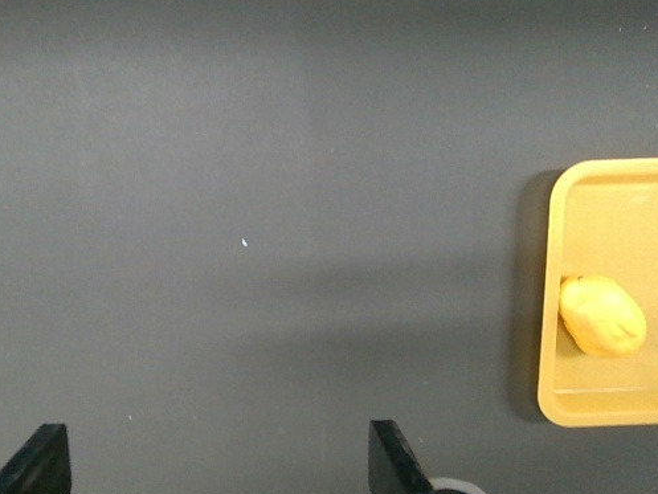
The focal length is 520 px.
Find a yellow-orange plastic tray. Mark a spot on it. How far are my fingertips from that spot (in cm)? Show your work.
Where the fingertips would meet: pixel (220, 455), depth ≈ 16.4 cm
Yellow-orange plastic tray: pixel (609, 205), depth ≈ 49.9 cm
Forward = object depth − fingertip depth = 49.9 − 16.4 = 33.5 cm
Right of the fingertips ≈ 36.0 cm
Down from the fingertips ≈ -11.7 cm
Distance = √(forward² + right² + down²) = √(33.5² + 36.0² + (-11.7)²) = 50.5 cm
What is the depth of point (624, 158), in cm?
49.4
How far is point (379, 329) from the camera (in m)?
0.523
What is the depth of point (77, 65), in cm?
47.5
